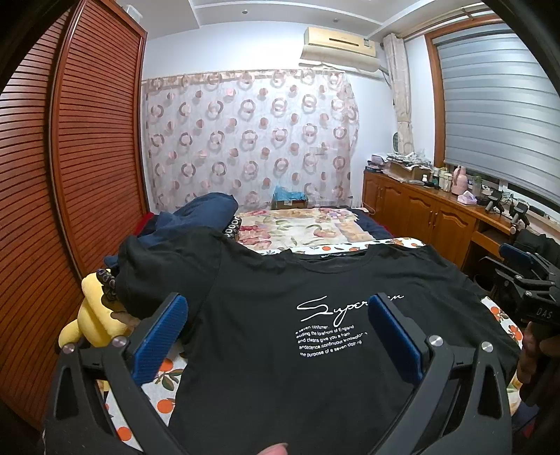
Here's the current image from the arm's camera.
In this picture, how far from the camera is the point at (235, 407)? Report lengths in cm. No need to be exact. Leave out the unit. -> 17
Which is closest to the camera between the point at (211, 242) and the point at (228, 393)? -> point at (228, 393)
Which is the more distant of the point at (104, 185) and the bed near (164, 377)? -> point at (104, 185)
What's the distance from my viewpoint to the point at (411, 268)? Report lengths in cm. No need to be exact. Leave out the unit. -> 39
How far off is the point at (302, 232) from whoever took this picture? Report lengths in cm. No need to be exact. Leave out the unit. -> 128
